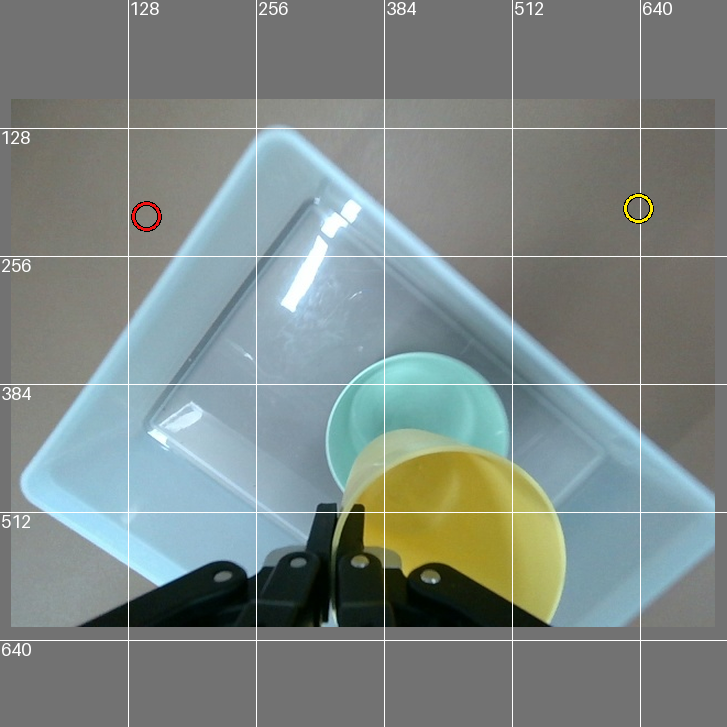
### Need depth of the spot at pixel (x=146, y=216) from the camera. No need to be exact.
It's roughly 12 inches from the lens.

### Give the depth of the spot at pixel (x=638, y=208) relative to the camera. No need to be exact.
It's about 12 inches away.

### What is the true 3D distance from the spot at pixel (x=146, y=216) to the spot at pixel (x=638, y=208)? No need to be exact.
Around 14 inches, point to point.

